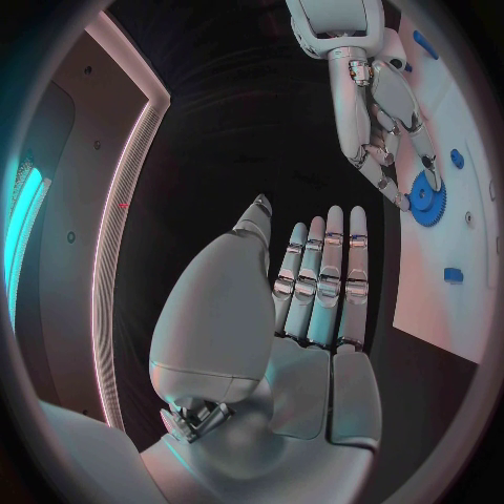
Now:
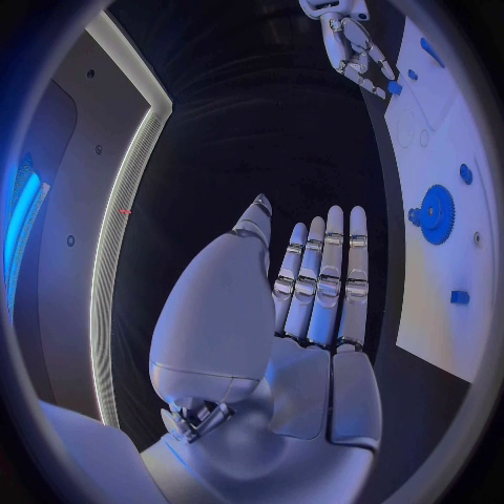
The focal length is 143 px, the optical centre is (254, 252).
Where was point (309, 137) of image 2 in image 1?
[308, 130]
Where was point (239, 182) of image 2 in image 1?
[239, 174]
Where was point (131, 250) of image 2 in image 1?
[131, 243]
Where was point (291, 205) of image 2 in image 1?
[289, 197]
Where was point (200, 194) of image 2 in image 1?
[199, 187]
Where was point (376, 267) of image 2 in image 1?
[372, 259]
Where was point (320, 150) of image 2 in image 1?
[319, 143]
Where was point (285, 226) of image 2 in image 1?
[283, 217]
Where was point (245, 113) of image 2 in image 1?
[244, 106]
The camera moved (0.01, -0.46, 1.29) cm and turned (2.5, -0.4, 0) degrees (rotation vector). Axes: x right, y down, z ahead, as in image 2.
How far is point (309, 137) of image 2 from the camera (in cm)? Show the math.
Match in image 1: (308, 130)
Lens distortion: too large to triangulate
Estimated depth ≈ 62.3 cm
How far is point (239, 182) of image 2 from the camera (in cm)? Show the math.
Match in image 1: (239, 174)
Lens distortion: too large to triangulate
Estimated depth ≈ 68.2 cm
